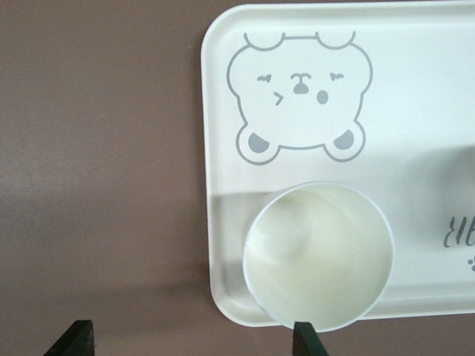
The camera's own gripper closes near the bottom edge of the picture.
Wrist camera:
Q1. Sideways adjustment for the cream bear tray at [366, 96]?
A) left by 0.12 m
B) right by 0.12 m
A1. B

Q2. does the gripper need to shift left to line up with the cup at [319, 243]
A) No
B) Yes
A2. A

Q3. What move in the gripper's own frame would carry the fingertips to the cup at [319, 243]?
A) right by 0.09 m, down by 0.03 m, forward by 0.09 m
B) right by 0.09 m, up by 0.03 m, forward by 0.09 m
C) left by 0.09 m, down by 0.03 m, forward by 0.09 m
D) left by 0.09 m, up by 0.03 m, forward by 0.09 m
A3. B

